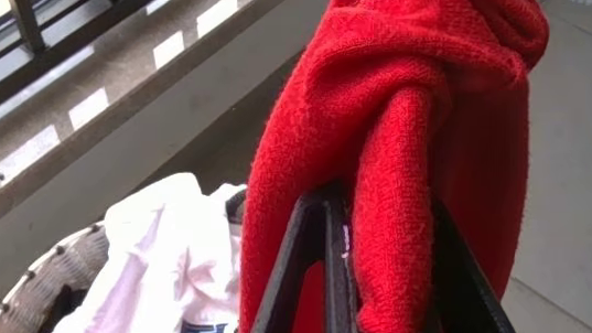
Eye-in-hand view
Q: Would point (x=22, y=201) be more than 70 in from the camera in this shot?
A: No
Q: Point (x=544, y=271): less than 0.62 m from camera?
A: No
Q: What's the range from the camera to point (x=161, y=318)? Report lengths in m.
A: Maybe 0.689 m.
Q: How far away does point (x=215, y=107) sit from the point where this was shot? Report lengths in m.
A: The depth is 1.171 m.
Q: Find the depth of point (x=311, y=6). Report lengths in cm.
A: I'd estimate 123.7 cm.
